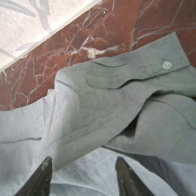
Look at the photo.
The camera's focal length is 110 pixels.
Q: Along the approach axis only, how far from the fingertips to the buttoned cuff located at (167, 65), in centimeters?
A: roughly 9.2 centimeters
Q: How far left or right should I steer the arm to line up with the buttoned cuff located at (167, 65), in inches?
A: 4.7 inches to the right
